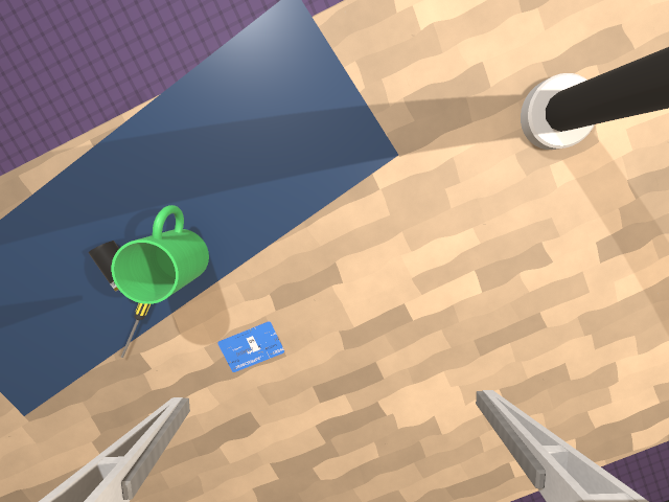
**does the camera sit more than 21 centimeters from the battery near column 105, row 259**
Yes

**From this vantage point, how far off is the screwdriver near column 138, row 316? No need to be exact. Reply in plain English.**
48 centimeters from the camera.

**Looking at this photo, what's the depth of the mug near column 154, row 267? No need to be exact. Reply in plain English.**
46 centimeters, roughly.

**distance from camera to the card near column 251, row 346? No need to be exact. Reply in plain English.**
It's 50 centimeters away.

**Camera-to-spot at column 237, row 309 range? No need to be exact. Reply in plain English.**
49 centimeters or so.

